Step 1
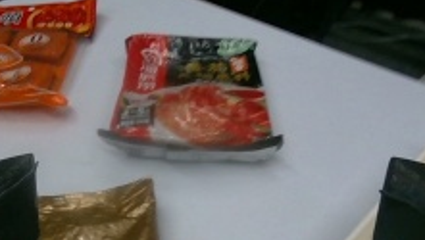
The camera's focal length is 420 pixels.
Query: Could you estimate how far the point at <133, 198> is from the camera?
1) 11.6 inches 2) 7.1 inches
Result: 1
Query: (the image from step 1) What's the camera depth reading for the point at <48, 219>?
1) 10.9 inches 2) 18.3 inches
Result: 1
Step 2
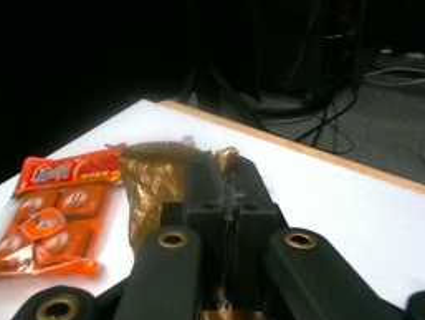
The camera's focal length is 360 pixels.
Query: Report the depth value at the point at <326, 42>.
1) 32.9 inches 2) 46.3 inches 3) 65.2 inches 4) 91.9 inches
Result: 3
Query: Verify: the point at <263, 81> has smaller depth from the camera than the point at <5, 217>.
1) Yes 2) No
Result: 2
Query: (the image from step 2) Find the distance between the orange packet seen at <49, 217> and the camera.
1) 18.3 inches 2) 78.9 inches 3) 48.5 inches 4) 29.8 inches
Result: 1
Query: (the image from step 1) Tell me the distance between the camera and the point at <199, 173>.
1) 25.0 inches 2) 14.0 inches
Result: 2
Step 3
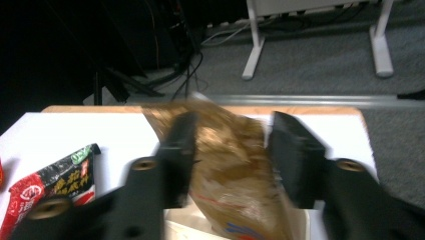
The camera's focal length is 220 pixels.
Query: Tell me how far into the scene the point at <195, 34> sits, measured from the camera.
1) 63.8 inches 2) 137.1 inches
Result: 1
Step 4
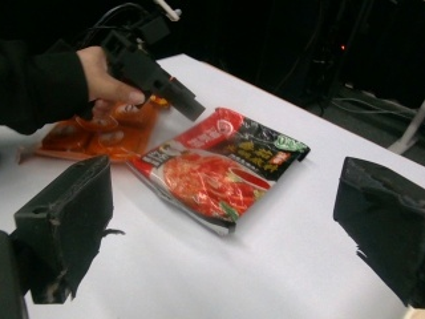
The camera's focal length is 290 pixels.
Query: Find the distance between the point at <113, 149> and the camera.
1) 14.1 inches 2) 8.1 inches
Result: 1
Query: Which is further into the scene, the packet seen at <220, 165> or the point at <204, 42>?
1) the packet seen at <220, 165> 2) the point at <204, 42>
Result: 2
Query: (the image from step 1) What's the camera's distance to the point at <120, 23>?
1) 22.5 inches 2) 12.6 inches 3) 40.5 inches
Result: 1
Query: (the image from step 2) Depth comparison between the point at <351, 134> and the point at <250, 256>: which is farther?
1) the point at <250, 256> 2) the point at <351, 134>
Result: 2
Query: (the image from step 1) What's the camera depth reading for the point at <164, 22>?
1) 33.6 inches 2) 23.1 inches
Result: 2
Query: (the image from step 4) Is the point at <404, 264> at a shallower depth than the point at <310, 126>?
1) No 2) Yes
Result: 2
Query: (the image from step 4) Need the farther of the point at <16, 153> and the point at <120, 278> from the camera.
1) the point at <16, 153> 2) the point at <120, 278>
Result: 1
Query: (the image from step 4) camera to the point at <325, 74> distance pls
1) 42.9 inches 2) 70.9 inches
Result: 2
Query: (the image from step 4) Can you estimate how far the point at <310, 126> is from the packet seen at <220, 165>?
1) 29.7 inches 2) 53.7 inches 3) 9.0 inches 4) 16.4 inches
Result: 3
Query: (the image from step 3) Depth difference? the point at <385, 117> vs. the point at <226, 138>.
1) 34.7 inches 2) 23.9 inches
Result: 1
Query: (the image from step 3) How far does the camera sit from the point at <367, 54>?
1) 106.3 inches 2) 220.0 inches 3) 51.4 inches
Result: 3
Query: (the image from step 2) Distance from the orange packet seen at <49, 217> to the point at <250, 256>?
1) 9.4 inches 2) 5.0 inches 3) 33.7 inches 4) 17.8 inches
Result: 4
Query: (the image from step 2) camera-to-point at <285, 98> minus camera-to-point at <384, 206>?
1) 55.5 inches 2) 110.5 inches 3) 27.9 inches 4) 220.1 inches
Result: 1
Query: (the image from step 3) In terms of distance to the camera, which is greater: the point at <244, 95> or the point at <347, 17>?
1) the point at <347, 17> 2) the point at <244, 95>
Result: 1
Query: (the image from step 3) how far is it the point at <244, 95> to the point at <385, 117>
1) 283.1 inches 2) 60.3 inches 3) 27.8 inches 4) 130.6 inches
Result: 3
